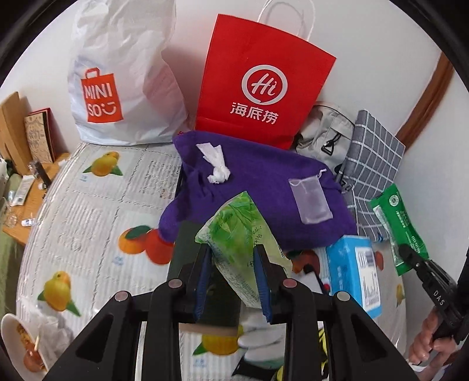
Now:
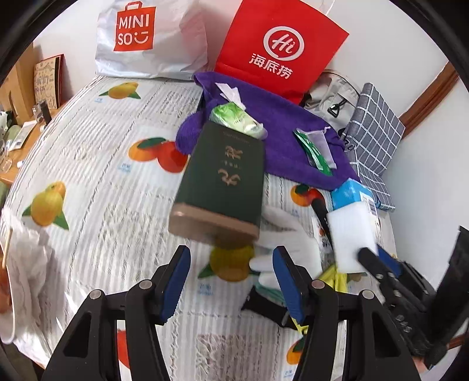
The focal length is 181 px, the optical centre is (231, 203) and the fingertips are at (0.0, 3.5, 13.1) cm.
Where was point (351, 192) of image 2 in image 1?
[346, 251]
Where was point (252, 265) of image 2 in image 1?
[241, 342]
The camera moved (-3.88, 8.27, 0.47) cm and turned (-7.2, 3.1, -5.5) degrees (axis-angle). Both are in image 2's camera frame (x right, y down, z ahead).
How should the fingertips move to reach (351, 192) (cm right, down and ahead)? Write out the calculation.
Same point in image 1: (346, 251)
Lens distortion: too large to triangulate
Depth by eye ~ 26.1 cm
Right of the camera ~ 20.7 cm
Down from the camera ~ -2.0 cm
Offset = (right, down, depth) - fingertips = (20.7, -2.0, 26.1) - (0.0, 3.5, 13.1) = (20.7, -5.5, 13.0) cm
Between the fingers? no
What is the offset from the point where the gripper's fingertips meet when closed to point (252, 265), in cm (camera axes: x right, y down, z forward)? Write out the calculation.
Same point in image 1: (241, 342)
Lens distortion: too large to triangulate
Depth by eye ~ 19.5 cm
Right of the camera ~ 2.4 cm
Down from the camera ~ 7.1 cm
Offset = (right, down, depth) - fingertips = (2.4, 7.1, 19.5) - (0.0, 3.5, 13.1) = (2.4, 3.6, 6.4) cm
Between the fingers? no
